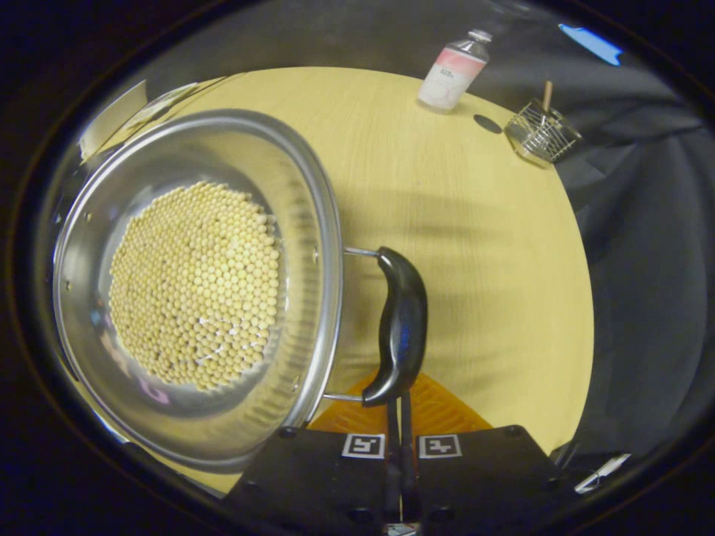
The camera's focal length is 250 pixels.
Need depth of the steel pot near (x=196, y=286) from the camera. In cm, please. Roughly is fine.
15 cm
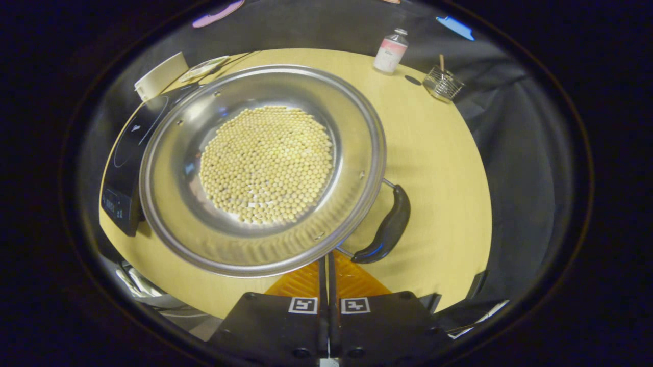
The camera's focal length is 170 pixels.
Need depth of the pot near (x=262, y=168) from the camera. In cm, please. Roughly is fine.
19 cm
